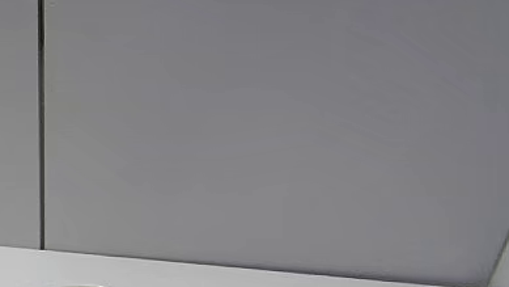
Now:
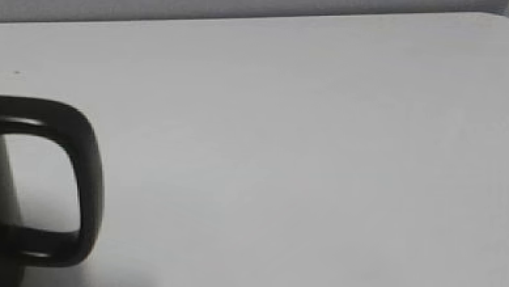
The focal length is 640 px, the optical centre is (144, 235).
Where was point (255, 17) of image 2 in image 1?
[309, 273]
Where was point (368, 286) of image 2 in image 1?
out of view
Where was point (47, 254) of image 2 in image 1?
out of view
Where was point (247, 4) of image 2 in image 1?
[304, 265]
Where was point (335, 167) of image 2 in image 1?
out of view
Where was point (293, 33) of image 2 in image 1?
out of view
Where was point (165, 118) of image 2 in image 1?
out of view
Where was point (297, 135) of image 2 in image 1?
out of view
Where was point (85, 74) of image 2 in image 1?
out of view
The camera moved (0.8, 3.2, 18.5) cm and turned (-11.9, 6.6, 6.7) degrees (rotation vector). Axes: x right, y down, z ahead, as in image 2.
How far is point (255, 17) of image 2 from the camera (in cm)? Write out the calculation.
In image 1: (309, 273)
Lens distortion: small
Without the rotation = (309, 273) rotated by (11.9, -6.6, -6.7) degrees = (229, 125)
Shift in y = 125 - 17 = 108 px
Pixels from centre = 125 - 235 = -110 px
Depth = (focal length · move down - pixels from centre · move ahead) / shift = (640 · 3.2 - (-110) · 18.5) / 108 = (2048 - (-2035)) / 108 = 4083 / 108 = 37.8 cm
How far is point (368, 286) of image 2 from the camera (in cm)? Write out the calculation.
In image 1: out of view, so can't triangulate
Depth by eye ≈ 22.2 cm
